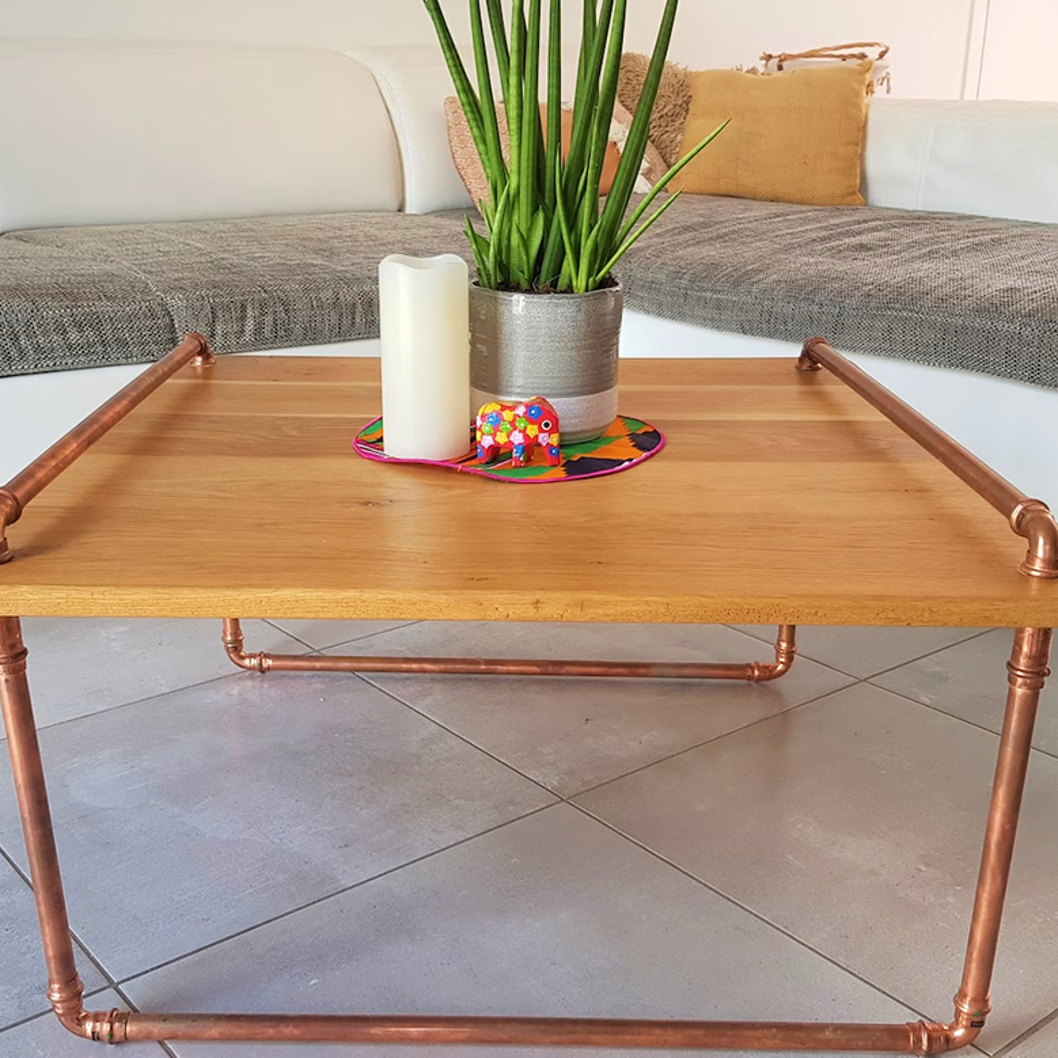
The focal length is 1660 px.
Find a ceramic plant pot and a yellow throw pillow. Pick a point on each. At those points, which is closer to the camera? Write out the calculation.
Ceramic plant pot: at (549, 352), depth ≈ 151.1 cm
Yellow throw pillow: at (780, 135), depth ≈ 301.8 cm
Compare the depths: 151.1 < 301.8
Answer: ceramic plant pot
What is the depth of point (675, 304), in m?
2.399
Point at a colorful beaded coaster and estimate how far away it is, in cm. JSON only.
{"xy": [572, 467], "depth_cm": 146.3}
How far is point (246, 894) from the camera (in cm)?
152.4
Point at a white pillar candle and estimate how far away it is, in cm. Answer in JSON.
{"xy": [425, 357], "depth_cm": 144.7}
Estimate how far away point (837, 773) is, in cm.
170.9
